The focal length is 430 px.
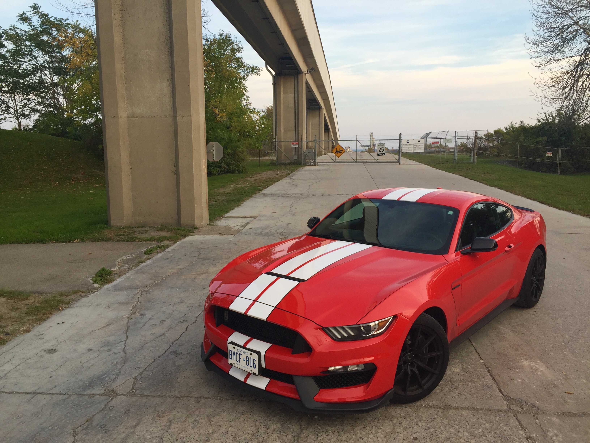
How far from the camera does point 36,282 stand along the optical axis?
598cm

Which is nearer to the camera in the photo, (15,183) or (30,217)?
(30,217)

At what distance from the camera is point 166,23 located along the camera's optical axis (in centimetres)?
936

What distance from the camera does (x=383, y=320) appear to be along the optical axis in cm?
274

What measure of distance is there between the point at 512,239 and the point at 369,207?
1.49 m

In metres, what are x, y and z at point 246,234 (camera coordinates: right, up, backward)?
(-1.04, -0.27, -9.17)

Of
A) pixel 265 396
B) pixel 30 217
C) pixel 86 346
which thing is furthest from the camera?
pixel 30 217

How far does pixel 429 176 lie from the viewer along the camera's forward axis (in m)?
19.8

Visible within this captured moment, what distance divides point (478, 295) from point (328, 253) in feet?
4.50

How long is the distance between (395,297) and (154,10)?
9030mm

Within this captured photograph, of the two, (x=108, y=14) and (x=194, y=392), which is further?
(x=108, y=14)

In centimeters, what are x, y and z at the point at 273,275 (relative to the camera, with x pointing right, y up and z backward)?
(-17, -41, -326)

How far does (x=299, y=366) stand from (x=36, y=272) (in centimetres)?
546

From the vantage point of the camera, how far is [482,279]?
12.4 ft

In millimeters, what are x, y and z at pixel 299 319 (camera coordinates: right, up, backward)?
(31, -620, -2717)

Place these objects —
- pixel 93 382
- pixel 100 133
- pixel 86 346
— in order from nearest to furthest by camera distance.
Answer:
pixel 93 382, pixel 86 346, pixel 100 133

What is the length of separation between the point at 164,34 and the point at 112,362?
7.86m

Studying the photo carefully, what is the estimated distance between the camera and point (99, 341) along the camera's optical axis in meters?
4.14

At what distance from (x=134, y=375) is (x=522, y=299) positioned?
4.00 metres

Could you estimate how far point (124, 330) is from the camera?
4383 mm

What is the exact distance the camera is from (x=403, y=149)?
3866 centimetres

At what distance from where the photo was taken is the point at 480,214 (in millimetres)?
4230

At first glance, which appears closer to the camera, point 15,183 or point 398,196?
point 398,196
